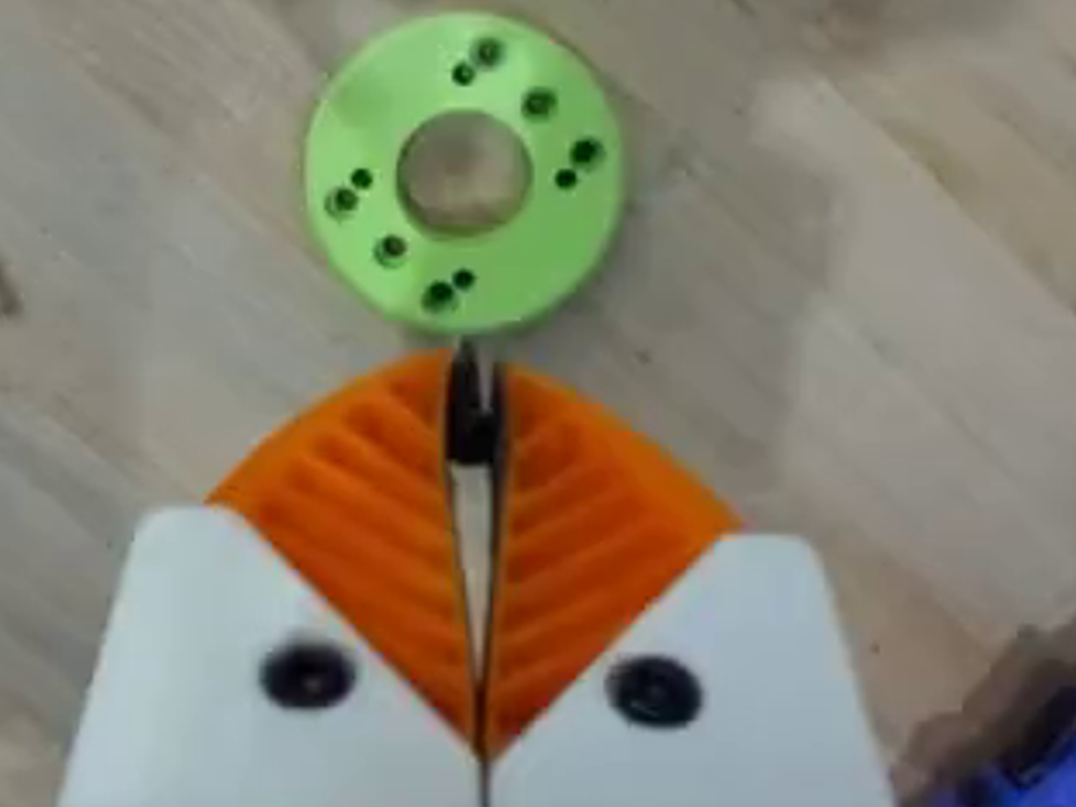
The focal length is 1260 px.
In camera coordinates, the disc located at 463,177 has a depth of 14 in.
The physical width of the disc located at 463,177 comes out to 3 in.
